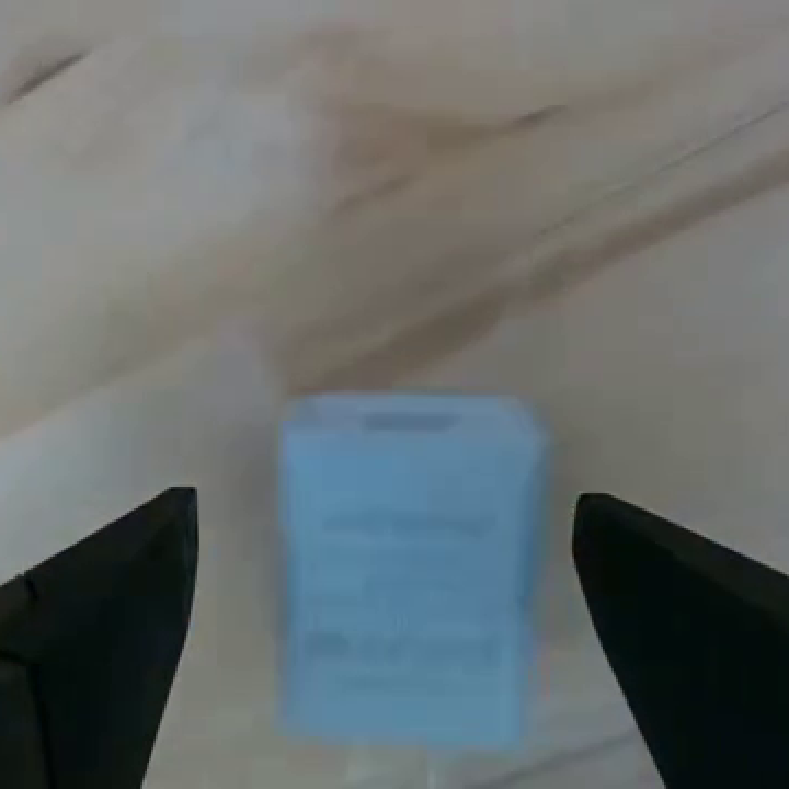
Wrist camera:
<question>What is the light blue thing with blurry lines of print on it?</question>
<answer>A box</answer>
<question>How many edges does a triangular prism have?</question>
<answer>A triangular prism has nine edges.</answer>
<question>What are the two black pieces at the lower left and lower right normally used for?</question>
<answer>They are used to hold things between them.</answer>
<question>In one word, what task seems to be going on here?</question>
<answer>Grasping</answer>
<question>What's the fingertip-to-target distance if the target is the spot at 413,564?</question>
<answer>1.6 centimetres</answer>
